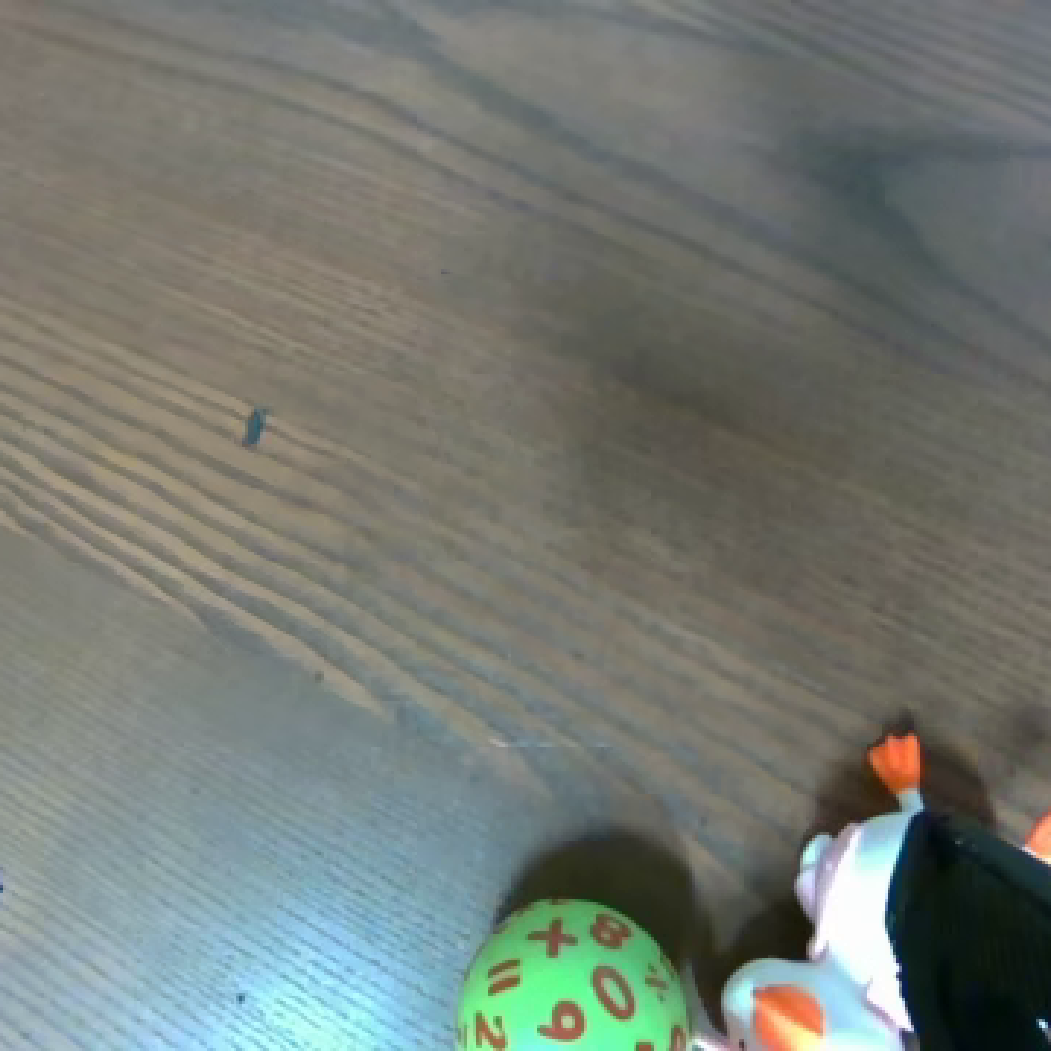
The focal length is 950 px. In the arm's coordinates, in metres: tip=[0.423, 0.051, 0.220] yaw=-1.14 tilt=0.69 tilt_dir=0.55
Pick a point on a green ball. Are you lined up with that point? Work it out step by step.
Green ball: pixel (570, 982)
Spot straight below the gripper: (487, 783)
Gap right in the image ≈ 0.024 m
Gap up in the image ≈ -0.050 m
Image right, in the arm's axes = (cos(yaw), sin(yaw)) = (cos(-1.14), sin(-1.14)) = (0.418, -0.909)
Image up, in the arm's axes = (-sin(yaw), cos(yaw)) = (0.909, 0.418)
Move = gap right · image right + gap up · image up = 0.024 · (0.418, -0.909) + (-0.050) · (0.909, 0.418) = (-0.035, -0.043) m
New position = tip + move = (0.423, 0.051) + (-0.035, -0.043) = (0.388, 0.008) m
Distance to move = √((-0.035)² + (-0.043)²) = 0.055 m
Lined up (within 0.02 m)? 0.055 ≥ 0.02, so no
